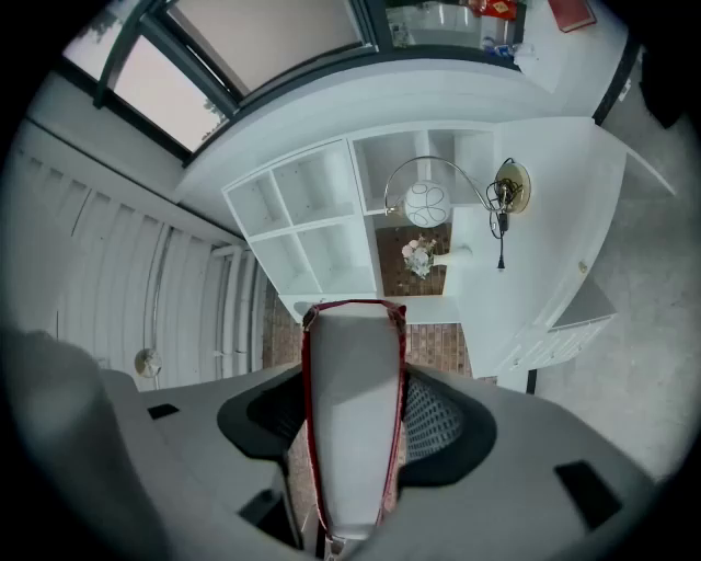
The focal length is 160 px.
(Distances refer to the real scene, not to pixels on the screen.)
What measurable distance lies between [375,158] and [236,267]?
1467 millimetres

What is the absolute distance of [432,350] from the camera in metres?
1.182

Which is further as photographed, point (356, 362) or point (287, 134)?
point (287, 134)

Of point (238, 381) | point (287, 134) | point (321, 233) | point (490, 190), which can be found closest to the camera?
point (238, 381)

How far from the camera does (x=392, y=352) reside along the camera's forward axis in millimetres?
96

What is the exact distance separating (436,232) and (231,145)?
157.9 centimetres

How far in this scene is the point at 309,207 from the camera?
86.5cm

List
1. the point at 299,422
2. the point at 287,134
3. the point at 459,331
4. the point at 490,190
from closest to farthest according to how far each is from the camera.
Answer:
the point at 299,422
the point at 490,190
the point at 287,134
the point at 459,331

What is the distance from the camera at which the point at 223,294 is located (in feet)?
5.197

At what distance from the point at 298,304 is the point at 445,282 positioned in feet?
3.318

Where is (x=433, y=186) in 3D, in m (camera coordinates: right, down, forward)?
(0.213, -0.256, 0.389)

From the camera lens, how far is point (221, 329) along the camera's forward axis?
1.502 metres

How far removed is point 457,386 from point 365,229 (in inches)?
26.52

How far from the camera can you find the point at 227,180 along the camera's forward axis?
85.1 cm

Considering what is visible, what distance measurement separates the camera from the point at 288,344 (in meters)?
1.581

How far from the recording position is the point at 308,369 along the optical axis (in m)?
0.095

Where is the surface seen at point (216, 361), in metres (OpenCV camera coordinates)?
(-1.551, 0.892, 1.454)

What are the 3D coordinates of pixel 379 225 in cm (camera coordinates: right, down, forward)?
(22.9, -51.2, 145.3)

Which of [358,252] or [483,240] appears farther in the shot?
[358,252]

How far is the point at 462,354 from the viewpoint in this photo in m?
1.103

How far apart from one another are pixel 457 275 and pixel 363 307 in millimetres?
1094

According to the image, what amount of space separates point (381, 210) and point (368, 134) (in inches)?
11.31

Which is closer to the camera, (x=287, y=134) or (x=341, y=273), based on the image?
(x=287, y=134)
